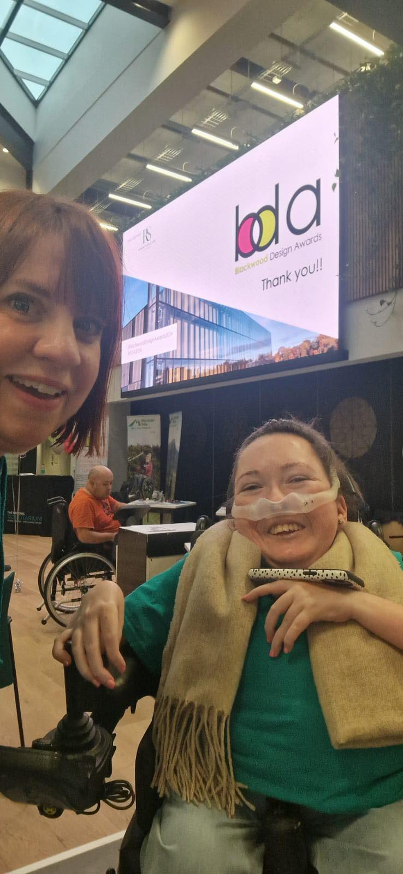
Q: Estimate how far the manual wheelchair at (70,566) lies from the spot at pixel (94,89) in the physical scene.
A. 813 cm
B. 544 cm
C. 364 cm
A: C.
Q: If you stretched a string from the spot at pixel (274,467) straight to the spot at pixel (41,21), how long would it be?
A. 179 cm
B. 374 cm
A: B.
Q: Is the manual wheelchair at (70,566) at less than 270 cm from the camera?
A. Yes
B. No
A: B.
Q: How far is the spot at pixel (41,21) from me, looking through this camera?
A. 233 cm
B. 124 cm
C. 436 cm
A: C.
Q: So how far away from us is the spot at pixel (94,89) in this picture?
A. 469 cm
B. 1027 cm
A: A.
